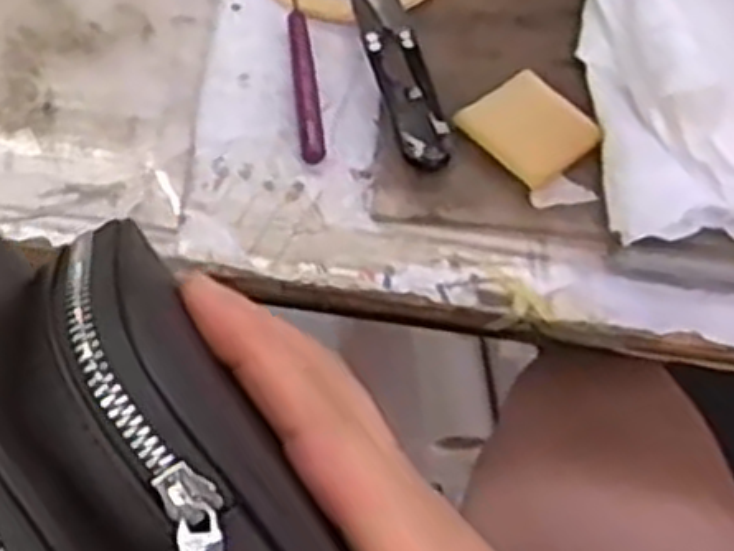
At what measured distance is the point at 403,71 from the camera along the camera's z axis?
1.425 feet

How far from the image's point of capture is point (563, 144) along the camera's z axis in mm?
420

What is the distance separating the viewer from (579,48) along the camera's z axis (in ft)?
1.462

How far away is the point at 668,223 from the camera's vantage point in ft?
1.318

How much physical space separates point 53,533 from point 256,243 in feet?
0.659

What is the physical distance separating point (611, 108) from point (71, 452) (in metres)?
0.269

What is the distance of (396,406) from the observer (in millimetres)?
863

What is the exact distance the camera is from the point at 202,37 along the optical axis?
1.437ft

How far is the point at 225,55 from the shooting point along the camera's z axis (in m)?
0.438

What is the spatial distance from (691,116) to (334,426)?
0.211 metres

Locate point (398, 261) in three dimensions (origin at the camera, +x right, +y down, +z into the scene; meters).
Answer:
(0.009, -0.006, 0.403)

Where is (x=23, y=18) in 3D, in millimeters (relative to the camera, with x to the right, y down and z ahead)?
(-140, -105, 418)

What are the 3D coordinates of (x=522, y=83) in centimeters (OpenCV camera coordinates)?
(5.5, -7.3, 42.8)

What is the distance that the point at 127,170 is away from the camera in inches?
15.52

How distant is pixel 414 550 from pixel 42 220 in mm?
192

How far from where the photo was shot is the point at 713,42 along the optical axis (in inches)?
16.44
